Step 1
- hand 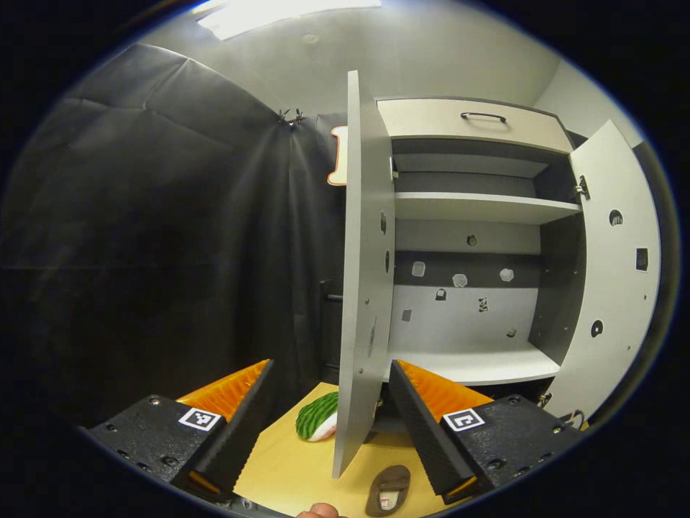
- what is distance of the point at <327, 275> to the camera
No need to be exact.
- That's 834 millimeters.
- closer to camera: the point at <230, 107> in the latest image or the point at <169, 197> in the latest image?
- The nearer one is the point at <169, 197> in the latest image.
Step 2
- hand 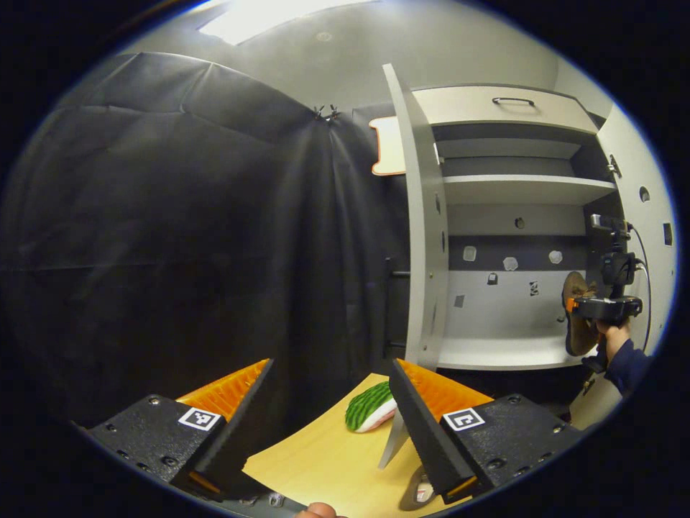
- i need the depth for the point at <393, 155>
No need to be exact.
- 761 millimeters, roughly.
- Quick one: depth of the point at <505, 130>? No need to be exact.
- It's 363 millimeters away.
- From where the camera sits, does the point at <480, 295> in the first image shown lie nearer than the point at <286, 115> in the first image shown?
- Yep
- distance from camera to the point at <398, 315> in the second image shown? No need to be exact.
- That's 808 millimeters.
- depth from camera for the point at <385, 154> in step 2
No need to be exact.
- That's 778 millimeters.
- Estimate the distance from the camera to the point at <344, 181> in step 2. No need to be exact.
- The point at <344, 181> in step 2 sits about 879 millimeters away.
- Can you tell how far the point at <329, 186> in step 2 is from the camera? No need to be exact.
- Roughly 871 millimeters.
